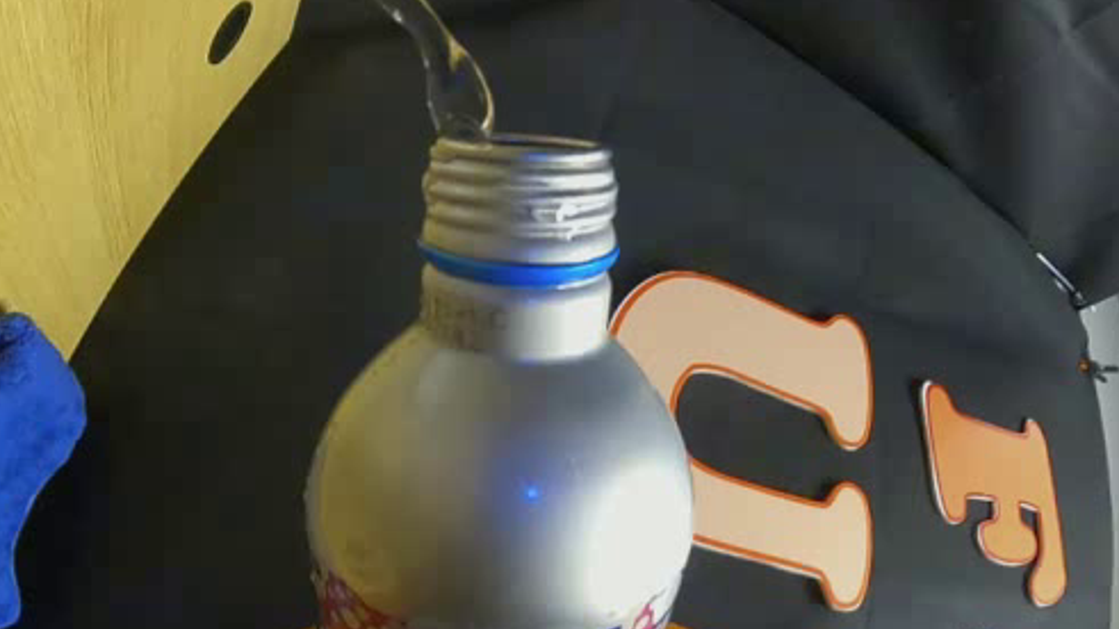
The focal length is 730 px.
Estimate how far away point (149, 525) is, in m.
0.385
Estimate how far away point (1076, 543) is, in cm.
69.3
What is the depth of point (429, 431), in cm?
9.2
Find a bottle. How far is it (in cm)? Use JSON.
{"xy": [500, 495], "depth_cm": 8.7}
